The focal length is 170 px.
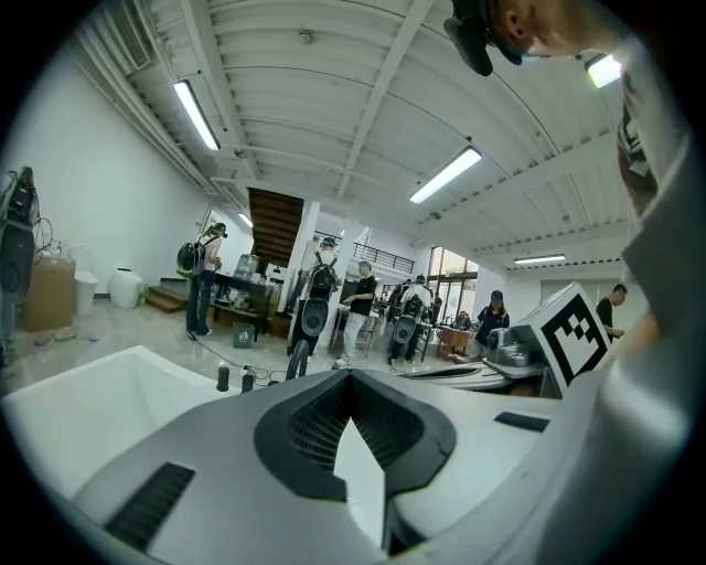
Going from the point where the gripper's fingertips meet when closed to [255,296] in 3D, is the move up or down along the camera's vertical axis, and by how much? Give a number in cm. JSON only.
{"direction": "down", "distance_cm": 18.8}

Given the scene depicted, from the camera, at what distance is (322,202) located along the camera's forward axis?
3.068 metres

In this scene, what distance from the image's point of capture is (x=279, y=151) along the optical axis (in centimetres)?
184.4

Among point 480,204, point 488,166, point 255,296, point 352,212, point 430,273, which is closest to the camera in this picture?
point 488,166

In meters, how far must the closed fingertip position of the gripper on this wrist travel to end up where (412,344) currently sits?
3.271

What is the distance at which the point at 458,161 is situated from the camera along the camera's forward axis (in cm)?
131.1

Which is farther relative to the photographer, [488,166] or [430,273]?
[430,273]

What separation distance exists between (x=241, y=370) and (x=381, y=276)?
4.361 metres

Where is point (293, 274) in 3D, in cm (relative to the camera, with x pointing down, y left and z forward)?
(-16.9, 117.3, 317.8)

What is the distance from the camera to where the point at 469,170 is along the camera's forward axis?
1.668m

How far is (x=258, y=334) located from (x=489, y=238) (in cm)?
508.1

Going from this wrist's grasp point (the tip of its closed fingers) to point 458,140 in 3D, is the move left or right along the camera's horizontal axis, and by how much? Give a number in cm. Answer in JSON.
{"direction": "right", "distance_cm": 114.7}

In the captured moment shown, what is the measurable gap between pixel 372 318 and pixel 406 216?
227.0 centimetres

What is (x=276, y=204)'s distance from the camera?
335.2 cm

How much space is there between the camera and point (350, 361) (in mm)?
2434

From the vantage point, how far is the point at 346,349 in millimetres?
2410

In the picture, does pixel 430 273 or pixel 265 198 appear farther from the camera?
pixel 430 273

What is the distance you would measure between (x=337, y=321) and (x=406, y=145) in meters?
2.931

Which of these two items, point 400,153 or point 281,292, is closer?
point 400,153

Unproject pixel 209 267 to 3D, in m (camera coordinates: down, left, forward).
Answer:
(-0.197, 1.872, 1.760)

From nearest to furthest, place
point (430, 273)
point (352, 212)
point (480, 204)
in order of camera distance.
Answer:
point (480, 204) < point (352, 212) < point (430, 273)

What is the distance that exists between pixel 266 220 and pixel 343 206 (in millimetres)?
2031

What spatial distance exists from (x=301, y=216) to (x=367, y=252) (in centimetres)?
225.7

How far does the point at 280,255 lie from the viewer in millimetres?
4512

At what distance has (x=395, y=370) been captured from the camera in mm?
2530

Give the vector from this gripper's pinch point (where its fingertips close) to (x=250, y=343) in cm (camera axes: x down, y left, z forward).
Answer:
(76.4, 137.8, 184.2)

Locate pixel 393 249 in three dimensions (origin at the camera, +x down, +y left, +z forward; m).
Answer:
(-1.065, -1.289, 5.253)
